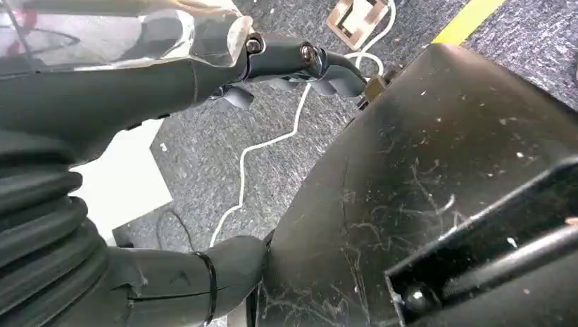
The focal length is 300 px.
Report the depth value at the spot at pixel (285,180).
About 29 in.
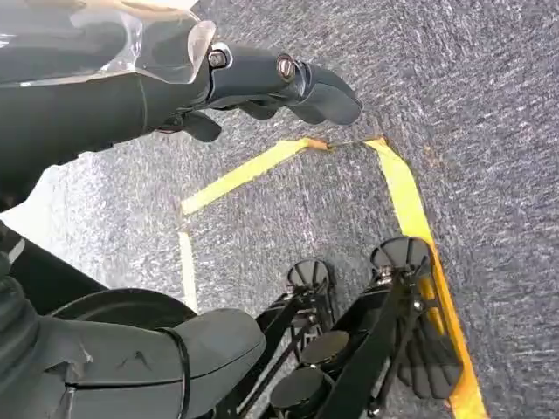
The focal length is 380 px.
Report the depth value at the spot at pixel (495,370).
About 19 in.
